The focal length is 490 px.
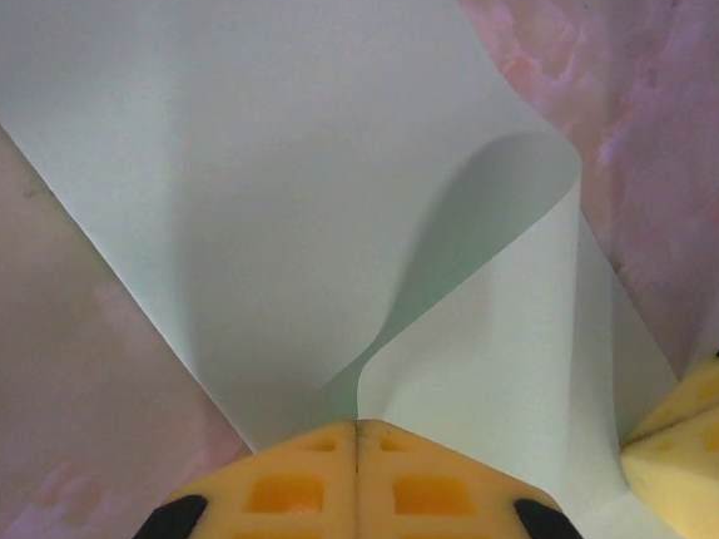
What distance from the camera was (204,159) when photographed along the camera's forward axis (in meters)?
0.090

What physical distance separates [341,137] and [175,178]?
0.034 m

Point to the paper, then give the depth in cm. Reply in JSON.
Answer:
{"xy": [264, 148], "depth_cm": 9.5}

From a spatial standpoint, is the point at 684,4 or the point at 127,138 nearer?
the point at 127,138

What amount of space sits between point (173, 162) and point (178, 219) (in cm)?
1.1

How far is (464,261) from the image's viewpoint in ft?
0.367

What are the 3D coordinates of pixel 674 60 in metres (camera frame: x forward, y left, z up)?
(0.152, -0.098, 0.065)

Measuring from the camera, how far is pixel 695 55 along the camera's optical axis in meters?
0.157

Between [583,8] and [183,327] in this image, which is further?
[583,8]

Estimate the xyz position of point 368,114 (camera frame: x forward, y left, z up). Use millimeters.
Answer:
(105, -2, 33)

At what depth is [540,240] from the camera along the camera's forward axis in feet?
0.402

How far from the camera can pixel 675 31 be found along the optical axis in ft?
0.504

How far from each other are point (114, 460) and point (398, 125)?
8.5 cm

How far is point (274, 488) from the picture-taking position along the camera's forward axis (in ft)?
0.235

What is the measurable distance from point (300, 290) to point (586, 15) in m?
0.114

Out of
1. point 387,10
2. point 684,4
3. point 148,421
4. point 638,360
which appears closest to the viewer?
point 148,421

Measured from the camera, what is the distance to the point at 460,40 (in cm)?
11.7

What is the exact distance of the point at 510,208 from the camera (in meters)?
0.119
